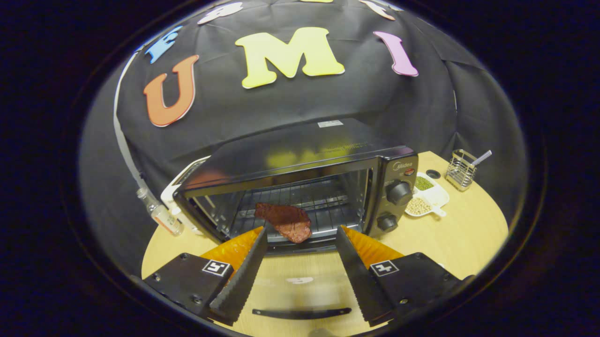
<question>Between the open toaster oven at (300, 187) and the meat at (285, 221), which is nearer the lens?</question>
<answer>meat</answer>
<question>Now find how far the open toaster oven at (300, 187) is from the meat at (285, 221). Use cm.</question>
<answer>13.2</answer>
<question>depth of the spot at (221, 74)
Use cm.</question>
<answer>36.0</answer>
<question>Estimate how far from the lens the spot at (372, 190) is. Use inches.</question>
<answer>6.6</answer>
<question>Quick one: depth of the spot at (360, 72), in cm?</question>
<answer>40.7</answer>
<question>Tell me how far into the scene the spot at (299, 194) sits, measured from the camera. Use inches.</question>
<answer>13.1</answer>
